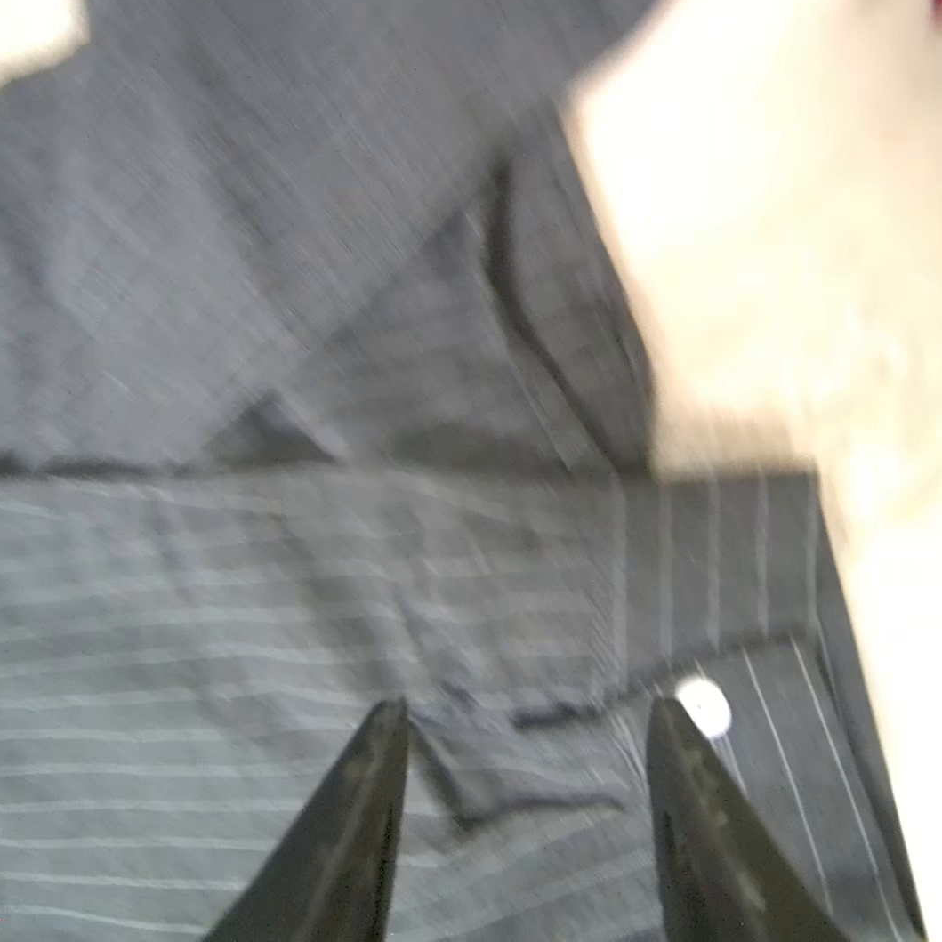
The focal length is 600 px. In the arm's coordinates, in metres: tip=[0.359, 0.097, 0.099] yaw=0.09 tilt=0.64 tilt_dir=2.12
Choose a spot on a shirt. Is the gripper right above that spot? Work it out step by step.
Shirt: at (166, 446)
Spot straight below the gripper: (606, 627)
Error right in the picture ≈ -0.136 m
Error up in the picture ≈ 0.047 m
Picture right, in the arm's axes = (cos(yaw), sin(yaw)) = (cos(0.09), sin(0.09)) = (0.996, 0.090)
Picture up, in the arm's axes = (-sin(yaw), cos(yaw)) = (-0.090, 0.996)
Move = error right · picture right + error up · picture up = -0.136 · (0.996, 0.090) + 0.047 · (-0.090, 0.996) = (-0.140, 0.035) m
New position = tip + move = (0.359, 0.097) + (-0.140, 0.035) = (0.219, 0.132) m
Distance to move = √((-0.140)² + 0.035²) = 0.144 m
Lined up (within 0.02 m)? 0.144 ≥ 0.02, so no
